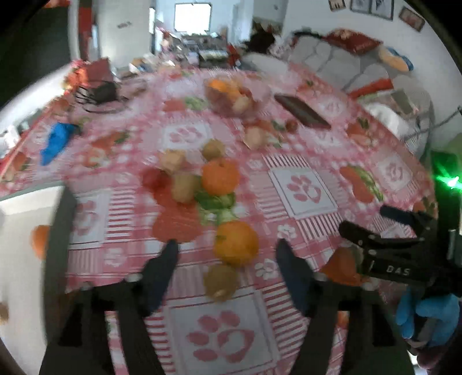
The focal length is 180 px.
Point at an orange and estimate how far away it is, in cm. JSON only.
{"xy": [236, 241], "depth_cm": 11.9}
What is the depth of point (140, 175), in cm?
18.3
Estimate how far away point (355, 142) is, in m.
0.299
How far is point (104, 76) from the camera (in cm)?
169.0
